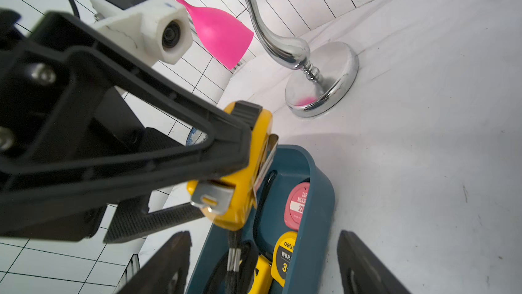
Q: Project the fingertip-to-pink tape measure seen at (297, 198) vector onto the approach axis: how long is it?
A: 0.144 meters
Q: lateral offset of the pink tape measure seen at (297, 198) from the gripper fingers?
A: 0.043 meters right
